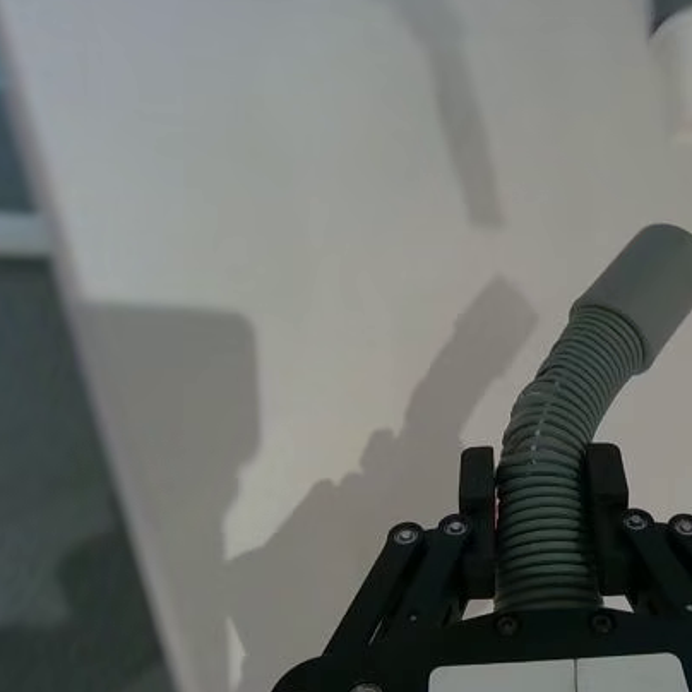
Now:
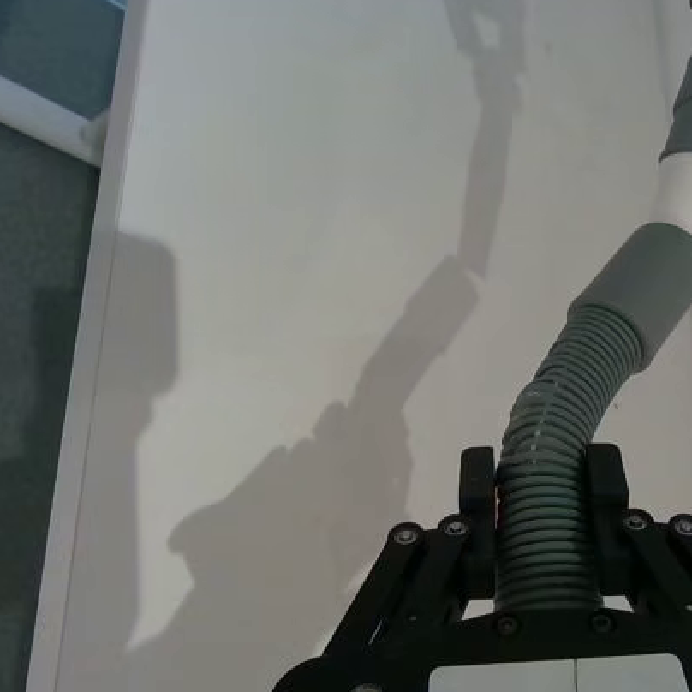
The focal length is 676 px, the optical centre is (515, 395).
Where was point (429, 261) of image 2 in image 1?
[411, 240]
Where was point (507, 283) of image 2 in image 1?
[502, 226]
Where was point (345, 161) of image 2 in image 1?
[281, 175]
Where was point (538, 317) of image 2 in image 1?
[548, 248]
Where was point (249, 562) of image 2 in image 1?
hidden
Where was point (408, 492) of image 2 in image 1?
hidden
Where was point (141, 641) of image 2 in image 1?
out of view
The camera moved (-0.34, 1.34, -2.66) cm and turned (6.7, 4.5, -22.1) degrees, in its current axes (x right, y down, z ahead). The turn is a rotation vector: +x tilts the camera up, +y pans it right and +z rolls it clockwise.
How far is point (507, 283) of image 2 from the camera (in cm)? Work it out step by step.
In image 1: (502, 226)
Lens distortion: small
Without the rotation = (502, 226) rotated by (-6.7, -4.5, 22.1) degrees = (499, 303)
Parallax in y = 303 - 283 = 20 px
Pixels from centre = 303 - 395 = -92 px
Depth = (focal length * move down - pixels from centre * move ahead) / parallax = (676 * 1.34 - (-92) * (-2.66)) / 20 = (905.84 - 244.72) / 20 = 661.12 / 20 = 33.1 cm
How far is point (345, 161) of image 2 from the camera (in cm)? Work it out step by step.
In image 1: (281, 175)
Lens distortion: small
Without the rotation = (281, 175) rotated by (-6.7, -4.5, 22.1) degrees = (316, 174)
Parallax in x = 316 - 345 = -29 px
Pixels from centre = 316 - 515 = -199 px
Depth = (focal length * move right - pixels from centre * move ahead) / parallax = (676 * (-0.34) - (-199) * (-2.66)) / (-29) = (-229.84 - 529.34) / (-29) = -759.18 / (-29) = 26.2 cm
